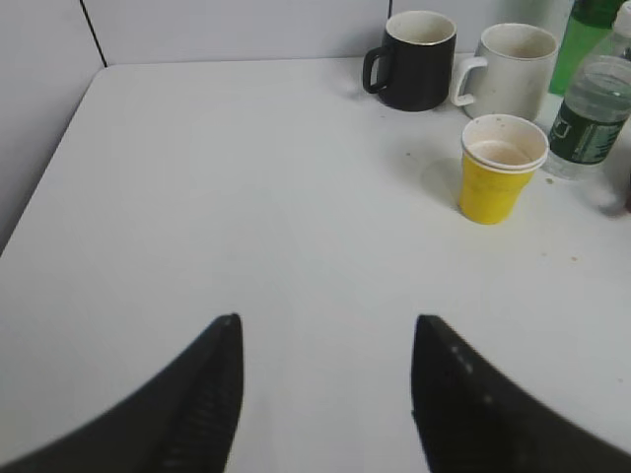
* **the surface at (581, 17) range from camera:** 53.3 cm
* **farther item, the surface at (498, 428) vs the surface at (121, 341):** the surface at (121, 341)
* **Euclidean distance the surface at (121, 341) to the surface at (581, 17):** 56.3 cm
